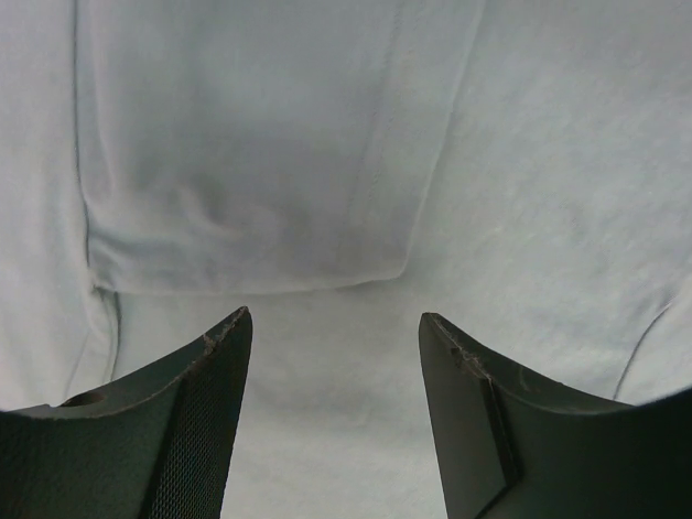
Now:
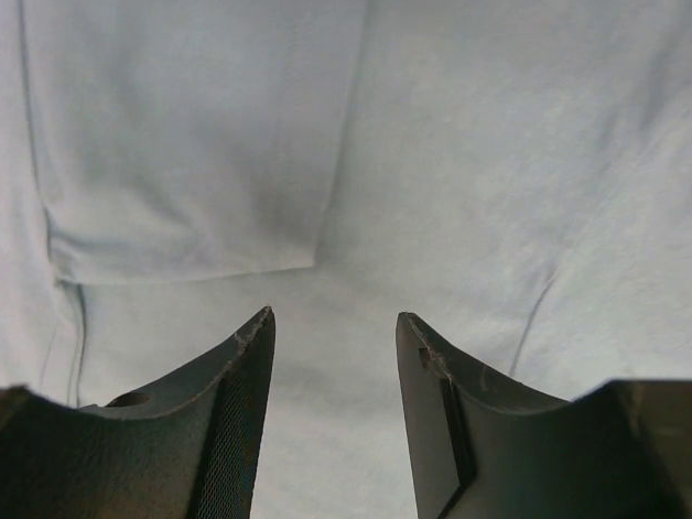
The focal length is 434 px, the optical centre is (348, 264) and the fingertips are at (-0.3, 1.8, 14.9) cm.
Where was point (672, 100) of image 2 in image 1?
out of view
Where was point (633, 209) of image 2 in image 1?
out of view
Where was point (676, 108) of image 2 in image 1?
out of view
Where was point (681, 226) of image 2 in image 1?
out of view
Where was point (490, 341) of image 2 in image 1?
[588, 372]
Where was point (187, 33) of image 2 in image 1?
[273, 10]
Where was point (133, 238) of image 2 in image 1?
[184, 242]
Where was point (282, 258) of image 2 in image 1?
[359, 273]
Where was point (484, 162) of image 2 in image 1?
[604, 172]
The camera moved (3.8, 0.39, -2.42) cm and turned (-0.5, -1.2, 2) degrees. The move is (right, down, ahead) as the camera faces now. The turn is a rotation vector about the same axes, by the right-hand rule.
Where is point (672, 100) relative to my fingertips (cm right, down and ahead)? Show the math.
In image 1: out of view, so can't triangulate
Depth ≈ 16.0 cm
Right of the camera ≈ 12.1 cm
Down from the camera ≈ -6.1 cm
Offset = (right, down, depth) − fingertips = (12.1, -6.1, 16.0) − (-0.3, 1.8, 14.9) = (12.4, -7.9, 1.1) cm
Is that point where the fingertips would close? no
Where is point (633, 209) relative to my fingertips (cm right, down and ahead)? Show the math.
In image 1: out of view, so can't triangulate
Depth ≈ 17.4 cm
Right of the camera ≈ 11.6 cm
Down from the camera ≈ -2.2 cm
Offset = (right, down, depth) − fingertips = (11.6, -2.2, 17.4) − (-0.3, 1.8, 14.9) = (11.9, -4.0, 2.5) cm
Is that point where the fingertips would close? no
